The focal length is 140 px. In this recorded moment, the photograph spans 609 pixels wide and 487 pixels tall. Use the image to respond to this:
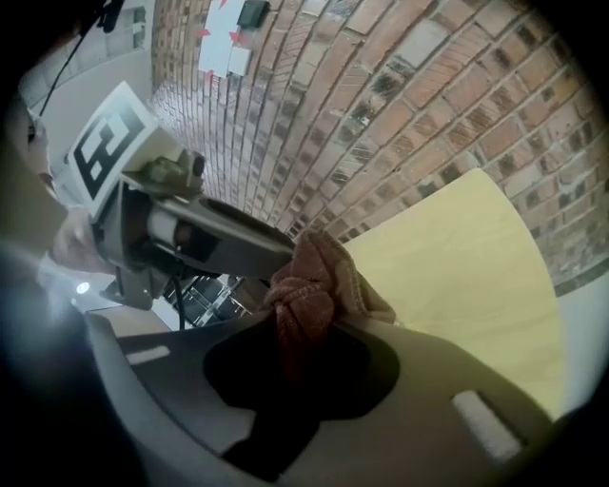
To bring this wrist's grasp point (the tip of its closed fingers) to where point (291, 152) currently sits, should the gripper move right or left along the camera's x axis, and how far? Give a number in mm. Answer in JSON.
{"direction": "left", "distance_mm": 37}

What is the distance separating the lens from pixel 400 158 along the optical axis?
28.0cm

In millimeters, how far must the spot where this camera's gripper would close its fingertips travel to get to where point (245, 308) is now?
1957

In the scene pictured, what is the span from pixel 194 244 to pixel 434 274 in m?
0.270

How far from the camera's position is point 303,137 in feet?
1.223

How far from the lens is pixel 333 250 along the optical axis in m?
0.109

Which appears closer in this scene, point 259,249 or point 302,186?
point 259,249

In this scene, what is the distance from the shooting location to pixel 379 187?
0.362 metres

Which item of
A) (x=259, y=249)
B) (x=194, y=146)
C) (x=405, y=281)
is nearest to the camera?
(x=259, y=249)

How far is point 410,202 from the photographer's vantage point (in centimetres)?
33.3

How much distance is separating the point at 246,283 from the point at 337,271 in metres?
1.930

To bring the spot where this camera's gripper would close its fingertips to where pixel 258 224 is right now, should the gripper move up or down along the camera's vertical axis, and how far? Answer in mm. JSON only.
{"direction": "up", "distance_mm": 67}

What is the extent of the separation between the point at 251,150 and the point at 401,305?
663mm

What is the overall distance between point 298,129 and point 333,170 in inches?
6.33

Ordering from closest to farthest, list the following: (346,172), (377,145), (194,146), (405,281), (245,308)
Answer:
(405,281)
(377,145)
(346,172)
(194,146)
(245,308)

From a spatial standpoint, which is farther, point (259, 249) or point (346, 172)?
point (346, 172)

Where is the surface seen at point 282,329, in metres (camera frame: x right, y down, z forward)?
(-0.014, 0.055, 0.077)

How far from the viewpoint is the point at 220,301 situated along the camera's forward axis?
4225 mm

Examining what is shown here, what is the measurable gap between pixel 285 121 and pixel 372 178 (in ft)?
1.000

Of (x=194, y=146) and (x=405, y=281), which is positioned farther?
(x=194, y=146)

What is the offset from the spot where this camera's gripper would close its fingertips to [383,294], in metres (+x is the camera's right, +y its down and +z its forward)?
(0.147, 0.047, 0.120)

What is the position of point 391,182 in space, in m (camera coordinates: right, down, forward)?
(0.228, -0.148, 0.331)

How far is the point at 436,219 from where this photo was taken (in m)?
0.225

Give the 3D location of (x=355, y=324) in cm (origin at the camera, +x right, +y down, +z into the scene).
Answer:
(2.7, 4.7, 6.9)

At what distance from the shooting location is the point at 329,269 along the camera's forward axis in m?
0.105

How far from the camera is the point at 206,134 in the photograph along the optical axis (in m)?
0.560

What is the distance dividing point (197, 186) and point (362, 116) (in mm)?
361
